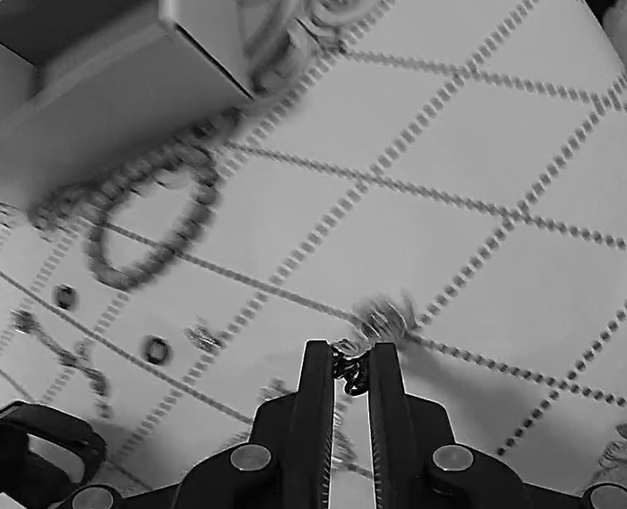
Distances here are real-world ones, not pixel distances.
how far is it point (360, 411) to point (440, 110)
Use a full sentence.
Point (360, 411) and point (440, 110) are 129 mm apart.
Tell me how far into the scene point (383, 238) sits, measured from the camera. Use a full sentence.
The z-distance from the camera to point (383, 238) is 206 mm.
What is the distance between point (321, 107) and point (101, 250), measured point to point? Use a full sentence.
A string stretched from point (321, 107) to point (101, 250) would measure 139 mm.
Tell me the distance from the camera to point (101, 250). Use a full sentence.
The distance between the lens and point (101, 250) is 261 mm.
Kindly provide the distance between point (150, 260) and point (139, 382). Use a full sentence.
Measured point to point, point (150, 260) and point (139, 382) are 60 mm apart.
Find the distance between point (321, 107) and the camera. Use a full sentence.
Seen from the camera, point (321, 107) lies at a depth of 229 mm.
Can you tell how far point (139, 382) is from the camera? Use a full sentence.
Seen from the camera, point (139, 382) lies at a depth of 237 mm.
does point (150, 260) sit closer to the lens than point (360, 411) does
No.
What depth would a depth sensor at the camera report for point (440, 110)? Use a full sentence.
The picture puts point (440, 110) at a depth of 208 mm.
